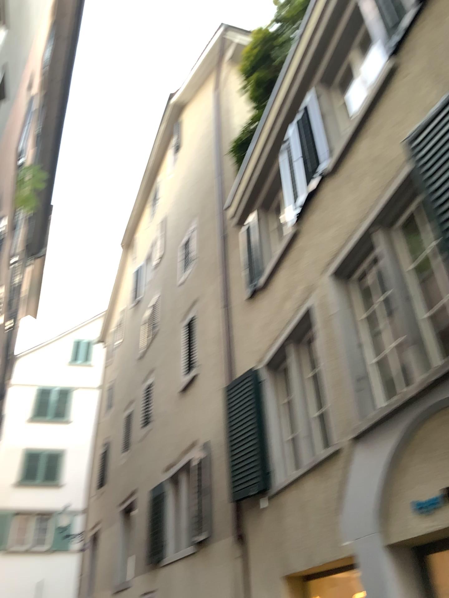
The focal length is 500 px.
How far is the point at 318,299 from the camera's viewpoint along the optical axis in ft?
16.4

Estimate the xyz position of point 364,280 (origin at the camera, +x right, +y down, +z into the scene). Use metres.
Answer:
(1.31, -0.16, 4.71)

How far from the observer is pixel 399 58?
14.5ft

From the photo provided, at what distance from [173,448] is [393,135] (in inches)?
127

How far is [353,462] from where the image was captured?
4254mm

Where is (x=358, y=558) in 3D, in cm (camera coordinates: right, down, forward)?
(108, 213, 410)

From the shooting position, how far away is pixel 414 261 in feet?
13.4

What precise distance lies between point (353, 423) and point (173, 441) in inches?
62.8

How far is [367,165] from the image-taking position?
4.70 m

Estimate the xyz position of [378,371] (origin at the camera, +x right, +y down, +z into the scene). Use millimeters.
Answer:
(1337, 645, 4371)

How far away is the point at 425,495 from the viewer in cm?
337

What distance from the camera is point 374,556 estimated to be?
12.7 feet

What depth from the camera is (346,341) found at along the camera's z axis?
15.4 feet

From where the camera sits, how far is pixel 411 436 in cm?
362
